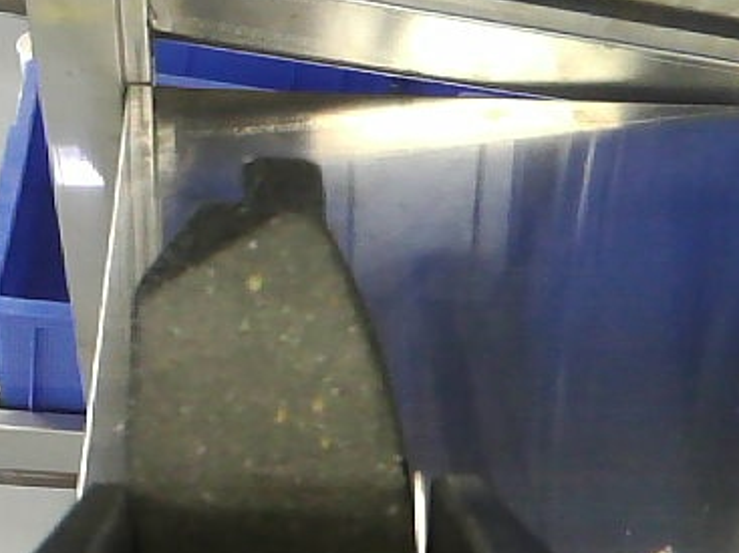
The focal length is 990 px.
I want to know how far the spot at pixel (x=409, y=57) is from the camera. Tell me briefly.

Maybe 23.0 inches.

Identify the one closer to the camera: the spot at pixel (x=182, y=439) or the spot at pixel (x=444, y=192). Tell me briefly.

The spot at pixel (x=182, y=439), by the look of it.

What's the distance from my viewpoint to the spot at pixel (x=101, y=517)? Tell me briefly.

That's 4.0 inches.

